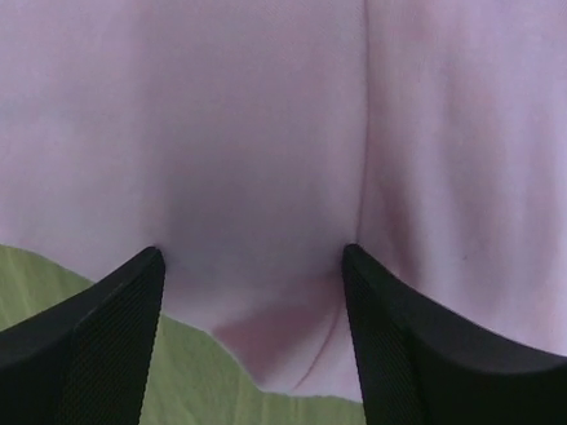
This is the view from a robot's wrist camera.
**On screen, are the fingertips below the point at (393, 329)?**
no

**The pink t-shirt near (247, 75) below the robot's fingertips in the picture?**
no

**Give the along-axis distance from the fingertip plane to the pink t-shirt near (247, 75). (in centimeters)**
1.7

